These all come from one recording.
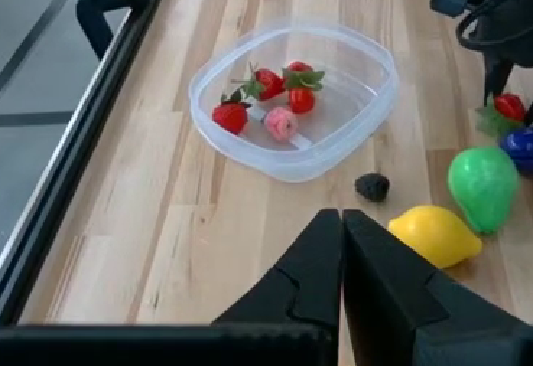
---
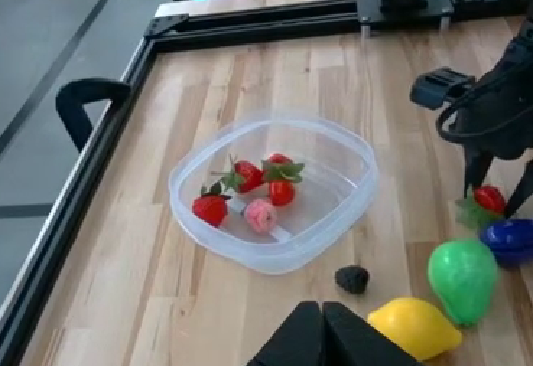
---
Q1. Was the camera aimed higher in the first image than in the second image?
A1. no

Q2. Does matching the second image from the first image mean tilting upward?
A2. yes

